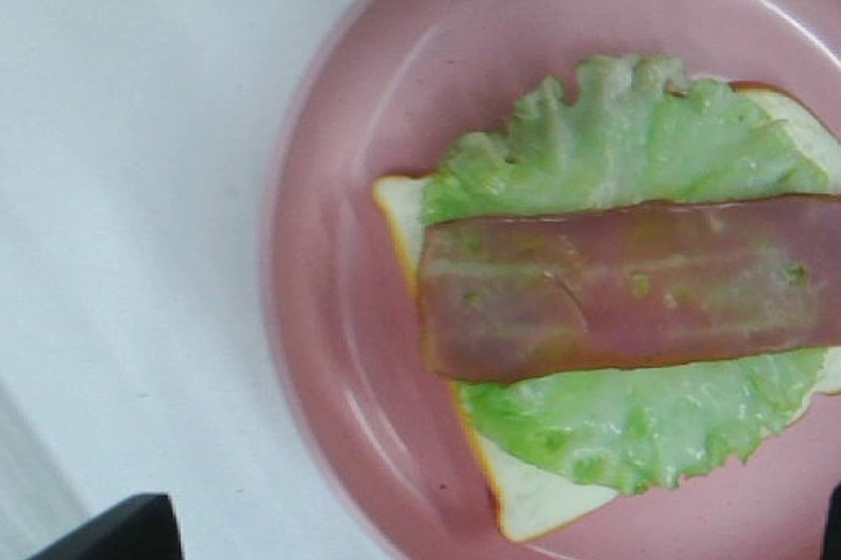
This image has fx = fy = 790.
Q1. which way should the gripper go, right or left, to give the bacon near (651,283) more room?
A1. left

Q2. The sandwich near (646,363) or the lettuce leaf near (646,133): which is farther from the fingertips of the gripper?
A2. the lettuce leaf

Q3. In the camera frame, which vertical direction should the end effector take to avoid the bacon near (651,283): down or up?
A3. down

